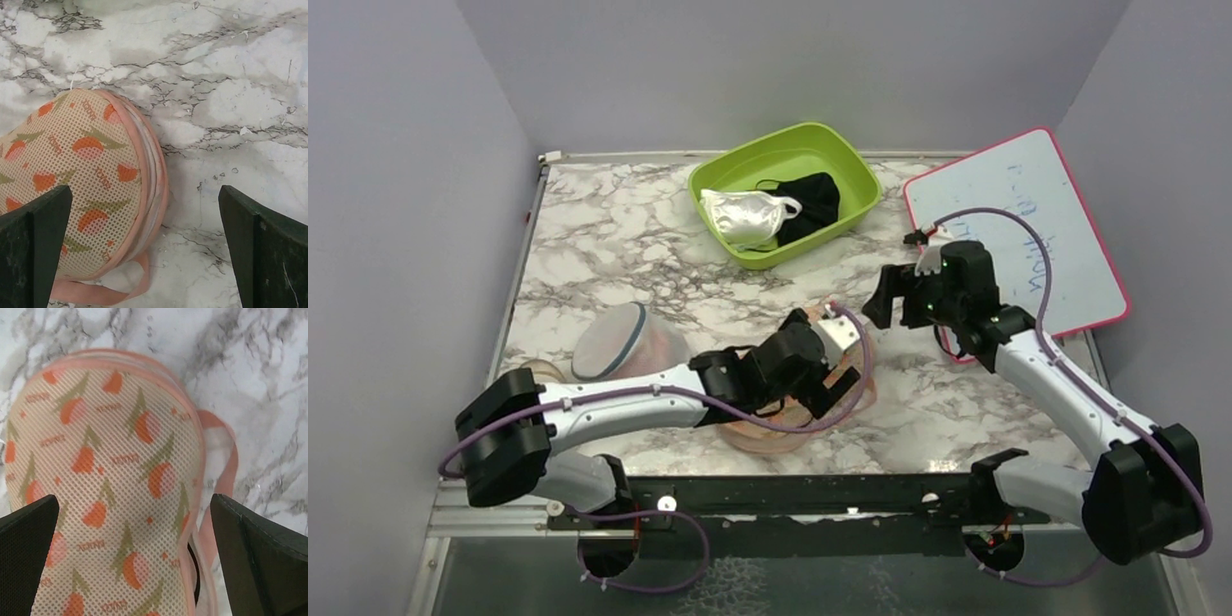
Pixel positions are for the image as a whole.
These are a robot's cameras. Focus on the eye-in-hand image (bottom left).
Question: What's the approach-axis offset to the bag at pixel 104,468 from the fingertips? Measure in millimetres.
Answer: 59

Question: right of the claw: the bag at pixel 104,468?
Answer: no

